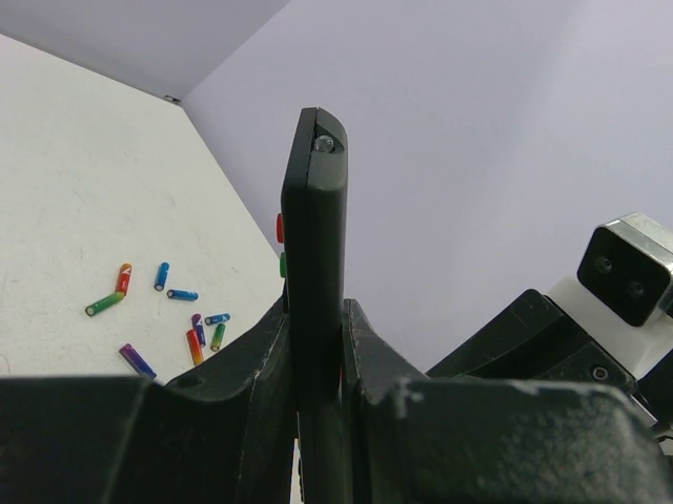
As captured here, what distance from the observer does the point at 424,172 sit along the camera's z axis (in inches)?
30.92

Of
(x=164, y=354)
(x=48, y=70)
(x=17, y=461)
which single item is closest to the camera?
(x=17, y=461)

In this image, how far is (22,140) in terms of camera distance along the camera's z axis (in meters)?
0.438

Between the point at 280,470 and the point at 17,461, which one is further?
the point at 280,470

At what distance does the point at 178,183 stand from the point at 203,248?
13.0 cm

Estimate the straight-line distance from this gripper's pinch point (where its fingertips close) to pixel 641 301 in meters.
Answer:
0.154

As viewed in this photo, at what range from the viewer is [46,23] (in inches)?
22.63

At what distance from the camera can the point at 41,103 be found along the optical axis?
1.632 ft

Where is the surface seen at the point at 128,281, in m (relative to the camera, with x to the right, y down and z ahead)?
(-0.220, 0.027, 0.440)

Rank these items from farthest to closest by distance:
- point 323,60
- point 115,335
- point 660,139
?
point 323,60, point 660,139, point 115,335

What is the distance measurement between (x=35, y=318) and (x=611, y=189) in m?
0.834

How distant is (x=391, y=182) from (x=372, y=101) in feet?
0.525

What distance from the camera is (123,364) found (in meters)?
0.386

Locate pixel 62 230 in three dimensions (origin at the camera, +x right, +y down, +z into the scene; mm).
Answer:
(-276, -27, 415)

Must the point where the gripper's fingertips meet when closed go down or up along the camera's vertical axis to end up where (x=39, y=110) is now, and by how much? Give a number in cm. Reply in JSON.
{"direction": "up", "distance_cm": 19.1}

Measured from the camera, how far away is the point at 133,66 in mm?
734

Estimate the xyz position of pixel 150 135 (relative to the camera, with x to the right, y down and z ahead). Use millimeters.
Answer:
(-303, -200, 679)

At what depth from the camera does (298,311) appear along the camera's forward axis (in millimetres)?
101

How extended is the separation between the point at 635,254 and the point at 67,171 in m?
0.534

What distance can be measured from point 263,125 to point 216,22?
202 mm

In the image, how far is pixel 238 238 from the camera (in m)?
0.734

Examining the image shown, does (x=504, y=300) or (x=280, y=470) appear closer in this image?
(x=280, y=470)

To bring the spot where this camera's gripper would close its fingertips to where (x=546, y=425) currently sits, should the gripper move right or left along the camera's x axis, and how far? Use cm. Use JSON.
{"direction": "right", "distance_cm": 2.2}

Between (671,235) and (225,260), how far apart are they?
1.868ft

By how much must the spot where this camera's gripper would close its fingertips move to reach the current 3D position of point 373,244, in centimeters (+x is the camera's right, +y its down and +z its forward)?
(8.3, -4.2, 67.4)

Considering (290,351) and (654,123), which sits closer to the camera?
(290,351)

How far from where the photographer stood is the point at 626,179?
0.702m
